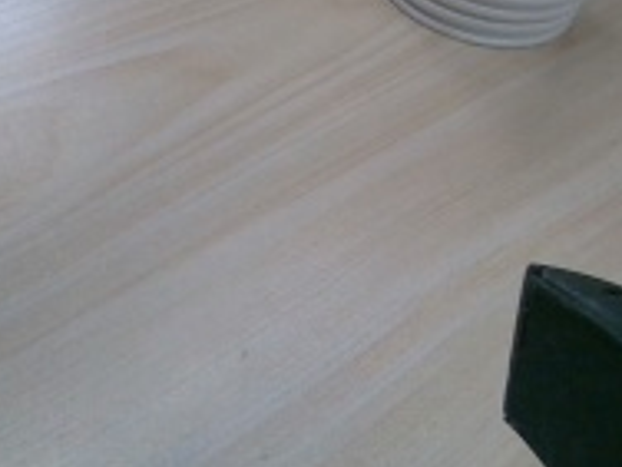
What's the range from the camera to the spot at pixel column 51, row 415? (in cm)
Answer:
14.7 cm
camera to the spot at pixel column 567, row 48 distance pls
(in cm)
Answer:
27.4 cm
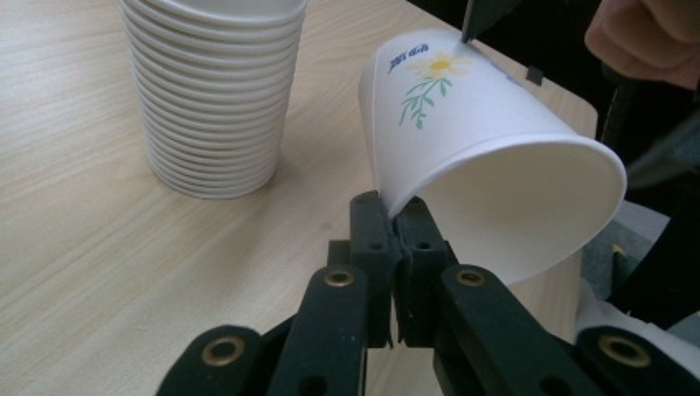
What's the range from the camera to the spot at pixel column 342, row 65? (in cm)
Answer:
33.0 cm
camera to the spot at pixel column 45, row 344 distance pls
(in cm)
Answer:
13.3 cm
